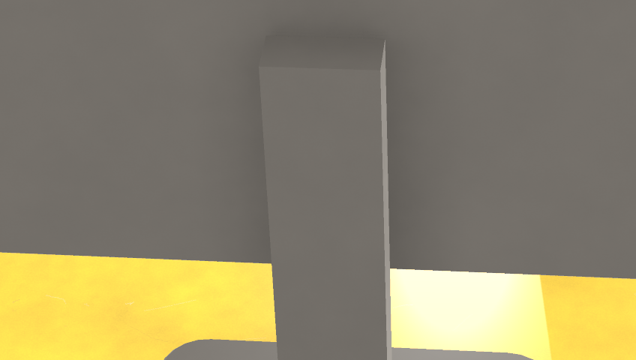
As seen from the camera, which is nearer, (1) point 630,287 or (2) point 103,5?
(2) point 103,5

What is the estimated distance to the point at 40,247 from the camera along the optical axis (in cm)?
110.1

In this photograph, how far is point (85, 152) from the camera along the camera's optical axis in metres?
1.06

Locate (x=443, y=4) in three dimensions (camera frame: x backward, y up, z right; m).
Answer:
(-0.985, 0.079, 0.057)

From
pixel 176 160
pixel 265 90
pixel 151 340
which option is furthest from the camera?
pixel 151 340

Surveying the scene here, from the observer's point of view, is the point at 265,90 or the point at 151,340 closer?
the point at 265,90

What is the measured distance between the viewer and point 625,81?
1000 mm

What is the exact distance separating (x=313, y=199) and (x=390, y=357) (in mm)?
120

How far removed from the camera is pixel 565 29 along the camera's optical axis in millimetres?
987

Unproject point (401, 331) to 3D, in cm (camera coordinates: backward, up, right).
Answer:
(-125.9, -8.7, 4.8)

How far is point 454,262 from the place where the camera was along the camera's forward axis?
1.08 m

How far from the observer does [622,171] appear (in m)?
1.03

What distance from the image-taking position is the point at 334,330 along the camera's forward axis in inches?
42.44

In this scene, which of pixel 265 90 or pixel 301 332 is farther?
pixel 301 332

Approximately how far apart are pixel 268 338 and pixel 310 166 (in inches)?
10.31

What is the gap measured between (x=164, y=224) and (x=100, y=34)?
114mm

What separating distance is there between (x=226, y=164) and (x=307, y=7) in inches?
4.01

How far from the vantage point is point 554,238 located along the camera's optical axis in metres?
1.06

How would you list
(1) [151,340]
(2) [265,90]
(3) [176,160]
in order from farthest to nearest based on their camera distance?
1. (1) [151,340]
2. (3) [176,160]
3. (2) [265,90]

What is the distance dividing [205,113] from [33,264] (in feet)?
1.04

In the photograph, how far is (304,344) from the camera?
3.562 ft

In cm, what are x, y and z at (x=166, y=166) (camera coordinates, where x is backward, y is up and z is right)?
(-106.0, 0.7, -7.4)

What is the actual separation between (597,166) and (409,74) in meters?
0.10
